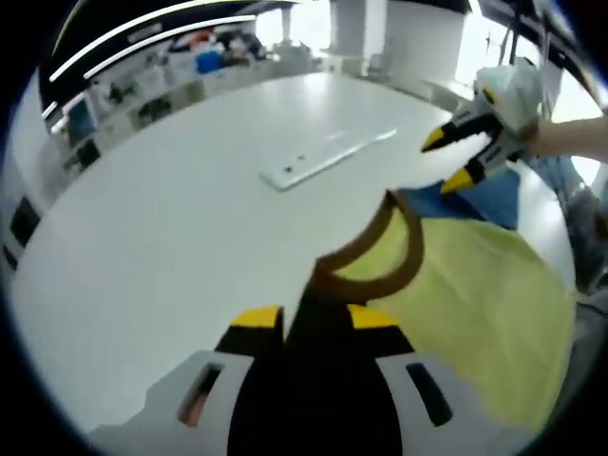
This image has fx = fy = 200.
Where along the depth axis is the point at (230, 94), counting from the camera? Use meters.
0.553 meters
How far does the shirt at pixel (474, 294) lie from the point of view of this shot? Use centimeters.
14.5 centimeters
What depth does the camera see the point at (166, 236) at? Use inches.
7.3 inches
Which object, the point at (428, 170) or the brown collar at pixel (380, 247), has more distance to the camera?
The point at (428, 170)
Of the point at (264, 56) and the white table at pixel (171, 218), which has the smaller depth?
The white table at pixel (171, 218)
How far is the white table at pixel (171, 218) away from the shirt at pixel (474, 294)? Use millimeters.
348 millimeters
